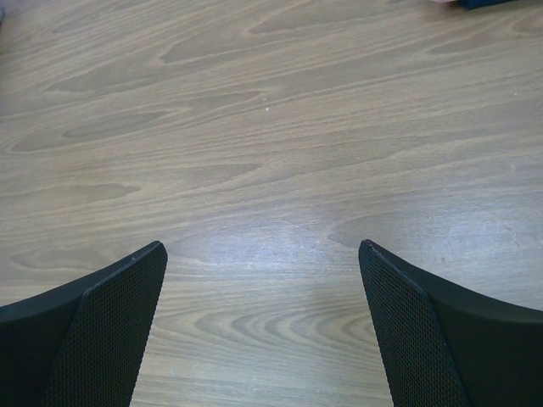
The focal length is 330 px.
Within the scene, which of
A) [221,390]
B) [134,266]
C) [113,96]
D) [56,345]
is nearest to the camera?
[56,345]

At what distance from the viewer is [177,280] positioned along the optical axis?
0.979 feet

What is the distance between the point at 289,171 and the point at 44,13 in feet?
1.54

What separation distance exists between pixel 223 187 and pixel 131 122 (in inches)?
5.84

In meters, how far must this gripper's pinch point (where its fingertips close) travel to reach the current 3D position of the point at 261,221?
0.13

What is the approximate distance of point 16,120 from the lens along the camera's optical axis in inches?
17.49

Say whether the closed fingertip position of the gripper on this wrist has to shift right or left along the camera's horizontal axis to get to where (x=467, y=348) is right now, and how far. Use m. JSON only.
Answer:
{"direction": "right", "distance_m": 0.045}

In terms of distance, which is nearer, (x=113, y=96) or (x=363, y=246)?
(x=363, y=246)

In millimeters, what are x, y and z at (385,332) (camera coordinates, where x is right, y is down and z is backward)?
(39, 44, -115)

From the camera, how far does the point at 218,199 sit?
0.990 ft

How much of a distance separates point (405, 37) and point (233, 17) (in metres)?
0.18

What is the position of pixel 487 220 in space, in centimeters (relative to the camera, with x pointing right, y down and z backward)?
(14.4, 1.1, -22.3)

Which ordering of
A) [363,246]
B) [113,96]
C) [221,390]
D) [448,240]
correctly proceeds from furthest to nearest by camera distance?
[113,96] → [221,390] → [448,240] → [363,246]

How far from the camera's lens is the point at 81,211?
14.21 inches

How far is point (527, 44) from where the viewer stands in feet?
0.78

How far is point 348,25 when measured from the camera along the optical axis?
29.4 centimetres

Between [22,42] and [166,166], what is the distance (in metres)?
0.36

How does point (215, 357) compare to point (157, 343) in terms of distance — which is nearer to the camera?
point (215, 357)

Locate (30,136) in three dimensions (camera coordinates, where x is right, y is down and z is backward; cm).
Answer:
(-31.4, -8.9, -42.5)

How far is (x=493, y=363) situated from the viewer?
0.191 feet

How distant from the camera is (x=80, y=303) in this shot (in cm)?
8.5

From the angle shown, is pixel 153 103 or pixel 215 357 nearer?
pixel 215 357

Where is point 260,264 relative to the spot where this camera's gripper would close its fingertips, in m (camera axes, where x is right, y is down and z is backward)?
(-0.005, 0.029, -0.125)

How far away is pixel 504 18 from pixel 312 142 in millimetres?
169

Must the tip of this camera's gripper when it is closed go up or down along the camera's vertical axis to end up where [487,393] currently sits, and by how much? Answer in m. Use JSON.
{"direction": "down", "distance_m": 0.017}

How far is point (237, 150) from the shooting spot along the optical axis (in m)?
0.31

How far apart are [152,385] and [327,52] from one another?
33.0 cm
